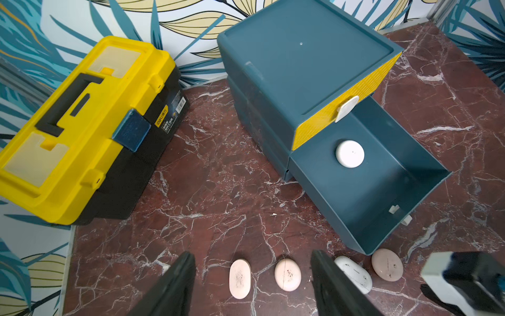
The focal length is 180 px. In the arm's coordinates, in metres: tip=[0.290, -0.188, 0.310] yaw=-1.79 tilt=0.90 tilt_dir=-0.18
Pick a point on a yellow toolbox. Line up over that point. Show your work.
Yellow toolbox: at (79, 159)
Where the gripper would land: (260, 246)
Gap right in the image ≈ -0.287 m
Gap up in the image ≈ 0.122 m
Image right, in the arm's axes = (cos(yaw), sin(yaw)) = (cos(-1.79), sin(-1.79)) = (-0.217, -0.976)
Image up, in the arm's axes = (-sin(yaw), cos(yaw)) = (0.976, -0.217)
Move = gap right · image right + gap up · image up = -0.287 · (-0.217, -0.976) + 0.122 · (0.976, -0.217) = (0.181, 0.254) m
New position = tip + move = (0.290, -0.188) + (0.181, 0.254) = (0.471, 0.066) m
Distance to move = √(0.181² + 0.254²) = 0.312 m
Lined up before the move (within 0.02 m)? 0.312 ≥ 0.02, so no
